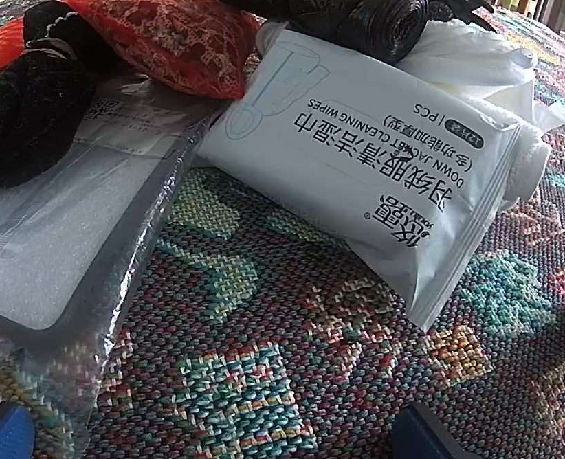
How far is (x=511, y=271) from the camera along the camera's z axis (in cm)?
16.7

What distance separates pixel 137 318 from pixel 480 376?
0.12 m

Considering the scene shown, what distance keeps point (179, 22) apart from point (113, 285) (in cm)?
11.2

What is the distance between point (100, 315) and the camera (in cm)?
12.0

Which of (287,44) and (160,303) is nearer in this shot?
(160,303)

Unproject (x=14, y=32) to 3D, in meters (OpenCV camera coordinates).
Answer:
(-0.144, -0.119, 0.186)

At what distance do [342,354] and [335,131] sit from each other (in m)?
0.08

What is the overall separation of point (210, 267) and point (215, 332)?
0.03 metres

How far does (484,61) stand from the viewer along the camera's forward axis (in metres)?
0.15

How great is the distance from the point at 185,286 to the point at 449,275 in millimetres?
90

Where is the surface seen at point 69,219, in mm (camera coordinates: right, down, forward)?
(-73, -5, 134)

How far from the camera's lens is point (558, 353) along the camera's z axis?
0.14 metres

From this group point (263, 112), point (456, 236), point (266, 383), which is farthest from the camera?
point (263, 112)

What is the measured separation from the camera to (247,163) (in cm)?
16.0

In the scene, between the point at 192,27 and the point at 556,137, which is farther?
the point at 556,137

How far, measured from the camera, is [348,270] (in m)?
0.15

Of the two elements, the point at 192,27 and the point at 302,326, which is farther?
the point at 192,27

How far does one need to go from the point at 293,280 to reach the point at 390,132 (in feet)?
0.20

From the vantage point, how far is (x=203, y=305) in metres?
0.13

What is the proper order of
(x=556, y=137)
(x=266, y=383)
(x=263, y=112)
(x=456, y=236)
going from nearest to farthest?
(x=266, y=383) → (x=456, y=236) → (x=263, y=112) → (x=556, y=137)

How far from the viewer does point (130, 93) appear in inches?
7.75

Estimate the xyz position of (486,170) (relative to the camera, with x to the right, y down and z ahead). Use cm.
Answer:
(7.3, -2.3, 13.7)

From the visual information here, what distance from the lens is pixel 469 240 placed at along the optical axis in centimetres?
14.1
